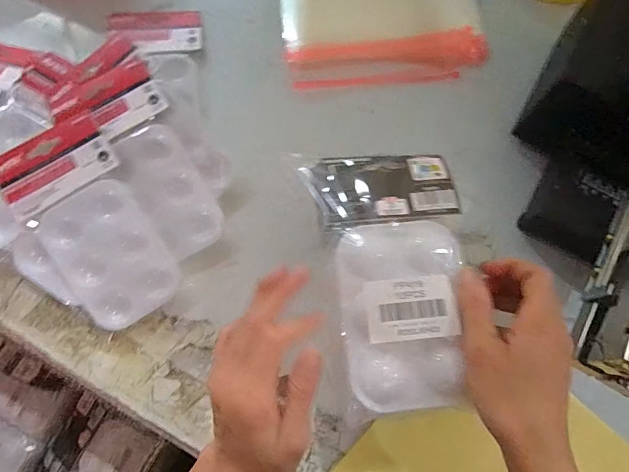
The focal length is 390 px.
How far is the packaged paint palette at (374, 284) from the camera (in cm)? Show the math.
Edges: (370, 155), (430, 407)
Physical size ≈ 18.1 cm
Apparent size = √((430 - 370)² + (407 - 155)²) = 259 px
Depth = focal length · physical size / apparent size = 390 · 18.1 / 259 = 27.3 cm
